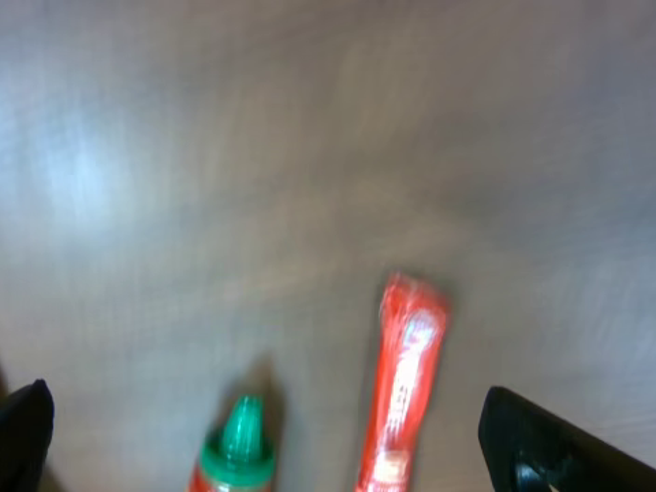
Which is safer from a crop that removes the top part of the photo, the green lid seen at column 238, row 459 or the red-and-white packet seen at column 414, row 312? -> the green lid
Going sideways from the left border of the picture to the red-and-white packet seen at column 414, row 312, would the path cross the green lid's horizontal position? -> yes
If the image is read out row by row starting from the top, is the green lid reached before the red-and-white packet seen at column 414, row 312? -> no
If the red-and-white packet seen at column 414, row 312 is to end up where the green lid is now, must it go right or left in the camera view? -> left
